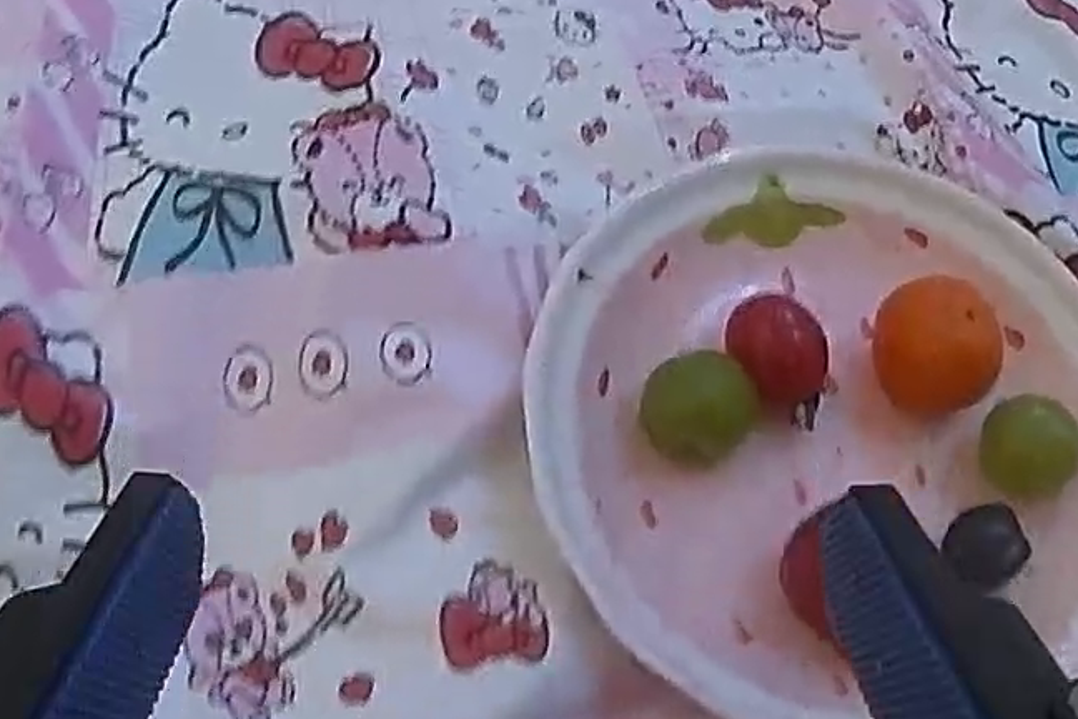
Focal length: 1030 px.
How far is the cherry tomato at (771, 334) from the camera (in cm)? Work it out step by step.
Real size: about 3.5 cm
Endpoints: (746, 300), (817, 396)
Size in the image = sqrt((817 - 746)^2 + (396 - 300)^2) = 119 px
Distance from the camera = focal length * real size / size in the image = 1030 * 3.5 / 119 = 30.3 cm
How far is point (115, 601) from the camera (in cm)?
8.9
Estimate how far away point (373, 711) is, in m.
0.221
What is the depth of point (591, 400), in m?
0.282
